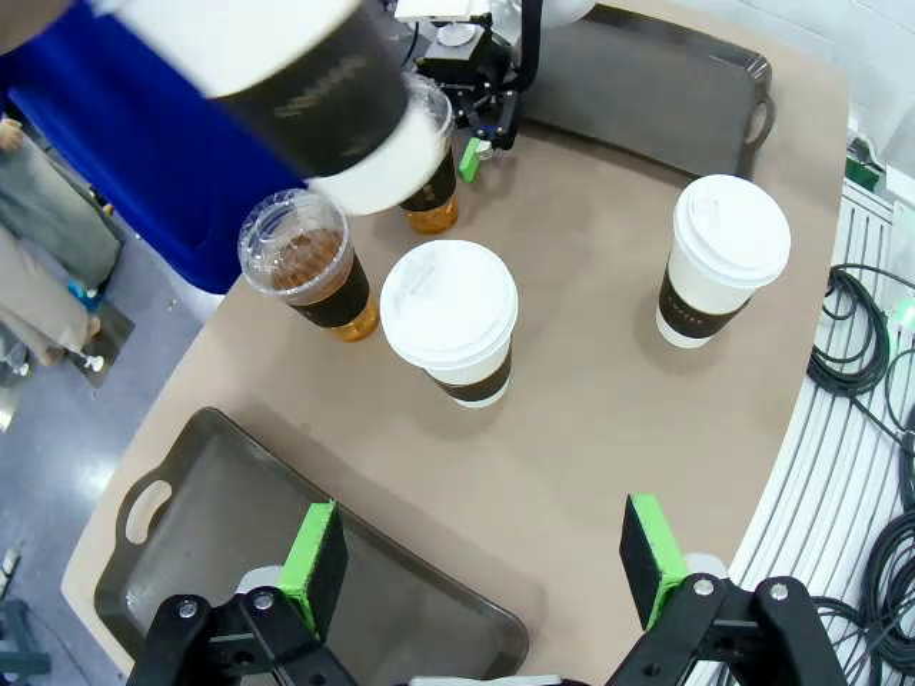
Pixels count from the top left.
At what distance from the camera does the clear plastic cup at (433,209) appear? Roughly 50.3 centimetres
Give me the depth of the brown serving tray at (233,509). Roughly 46.9 centimetres
